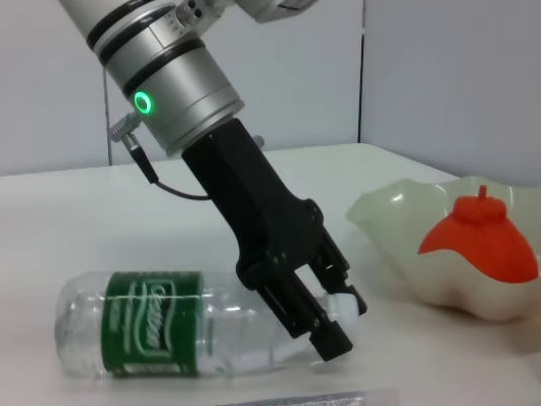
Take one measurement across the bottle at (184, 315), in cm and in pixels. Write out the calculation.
Actual size: about 5.8 cm
Edges: (184, 272), (186, 374)
Size in the image = sqrt((186 - 184)^2 + (374 - 272)^2) = 102 px
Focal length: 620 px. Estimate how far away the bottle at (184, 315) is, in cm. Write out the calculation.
Depth = focal length * actual size / size in the image = 620 * 5.8 / 102 = 35.3 cm
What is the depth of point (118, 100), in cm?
84.6
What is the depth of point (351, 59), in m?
0.970
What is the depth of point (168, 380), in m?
0.370
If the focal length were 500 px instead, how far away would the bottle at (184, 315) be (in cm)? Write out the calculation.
Depth = focal length * actual size / size in the image = 500 * 5.8 / 102 = 28.4 cm
